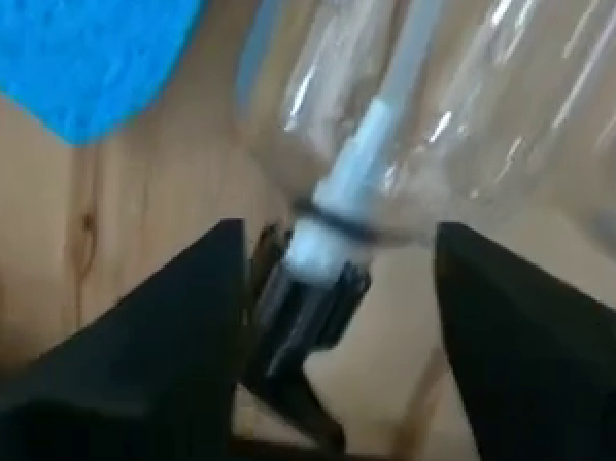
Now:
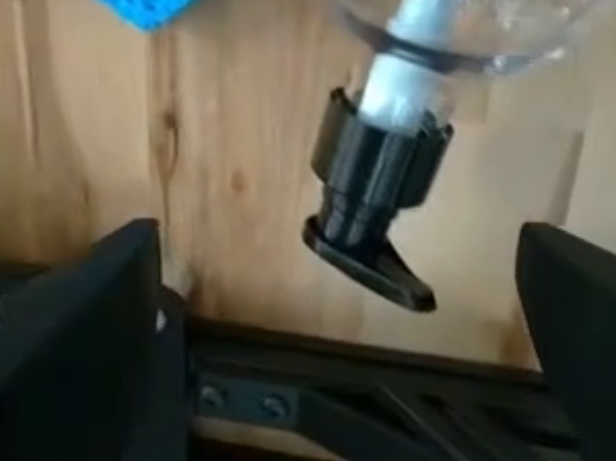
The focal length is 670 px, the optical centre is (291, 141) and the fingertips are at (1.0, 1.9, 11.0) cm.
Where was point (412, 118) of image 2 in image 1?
[333, 272]
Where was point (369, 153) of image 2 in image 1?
[292, 301]
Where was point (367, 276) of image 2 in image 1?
[283, 408]
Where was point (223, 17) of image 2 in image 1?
[153, 132]
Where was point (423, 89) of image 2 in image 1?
[346, 251]
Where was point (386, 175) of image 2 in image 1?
[306, 323]
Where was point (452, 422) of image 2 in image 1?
out of view
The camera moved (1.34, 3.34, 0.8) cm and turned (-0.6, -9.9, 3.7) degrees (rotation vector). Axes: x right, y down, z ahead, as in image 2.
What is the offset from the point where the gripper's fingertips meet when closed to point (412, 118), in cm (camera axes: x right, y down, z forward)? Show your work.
Match in image 1: (333, 272)
Lens distortion: small
Corrected for the turn = (333, 272) rotated by (0.6, 9.9, -3.7) degrees = (460, 261)
Shift in y = 261 - 118 = 143 px
Pixels from centre = 261 - 141 = 120 px
Depth = (focal length * move down - pixels from centre * move ahead) / shift = (670 * 3.34 - 120 * 0.8) / 143 = (2237.8 - 96) / 143 = 2141.8 / 143 = 15.0 cm
Right of the camera = (x - centre x) * depth / focal length = (412 - 291) * 15.0 / 670 = 2.7 cm
Down from the camera = (y - centre y) * depth / focal length = (118 - 141) * 15.0 / 670 = -0.5 cm
Offset = (right, down, depth) - fingertips = (2.7, -0.5, 15.0) - (1.0, 1.9, 11.0) = (1.7, -2.4, 4.0) cm
Would the fingertips close on that exact spot? no
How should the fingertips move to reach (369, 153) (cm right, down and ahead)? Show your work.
Match in image 1: (292, 301)
Lens distortion: small
Corrected for the turn = (292, 301) rotated by (0.6, 9.9, -3.7) degrees = (419, 292)
Shift in y = 292 - 153 = 139 px
Pixels from centre = 292 - 141 = 151 px
Depth = (focal length * move down - pixels from centre * move ahead) / shift = (670 * 3.34 - 151 * 0.8) / 139 = (2237.8 - 120.8) / 139 = 2117 / 139 = 15.2 cm
Right of the camera = (x - centre x) * depth / focal length = (369 - 291) * 15.2 / 670 = 1.8 cm
Down from the camera = (y - centre y) * depth / focal length = (153 - 141) * 15.2 / 670 = 0.3 cm
Offset = (right, down, depth) - fingertips = (1.8, 0.3, 15.2) - (1.0, 1.9, 11.0) = (0.8, -1.6, 4.2) cm
Would the fingertips close on that exact spot? no
